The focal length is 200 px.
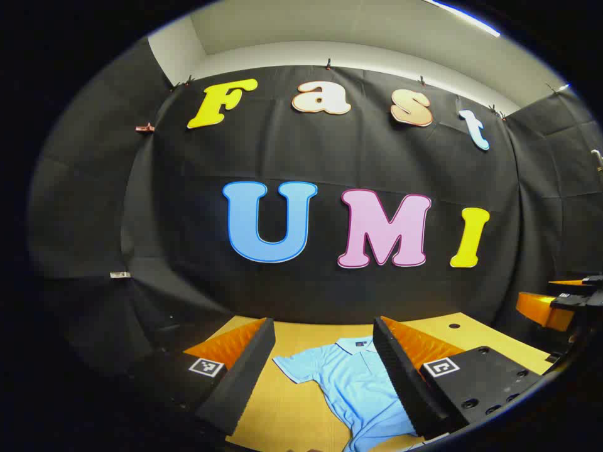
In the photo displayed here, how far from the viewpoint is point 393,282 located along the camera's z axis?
66.8 centimetres

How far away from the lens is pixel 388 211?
0.656 meters

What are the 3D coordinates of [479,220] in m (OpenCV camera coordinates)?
(0.770, -0.032, 0.622)

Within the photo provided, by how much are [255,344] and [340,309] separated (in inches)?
27.53

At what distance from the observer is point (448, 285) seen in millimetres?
630

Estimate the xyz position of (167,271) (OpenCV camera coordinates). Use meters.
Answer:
(-0.562, 0.206, 0.678)

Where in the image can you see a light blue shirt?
[357, 389]

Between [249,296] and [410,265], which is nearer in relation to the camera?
[410,265]

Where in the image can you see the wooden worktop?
[300, 408]

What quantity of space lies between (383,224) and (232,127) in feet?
2.433

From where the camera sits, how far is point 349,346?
1.840 feet

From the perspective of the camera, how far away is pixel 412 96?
0.682 metres

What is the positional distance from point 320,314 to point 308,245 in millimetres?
336

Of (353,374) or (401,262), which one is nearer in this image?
(353,374)

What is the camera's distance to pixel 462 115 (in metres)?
0.657

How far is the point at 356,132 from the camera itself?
684 millimetres

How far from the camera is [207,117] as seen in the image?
2.338 ft

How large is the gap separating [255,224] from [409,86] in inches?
42.67
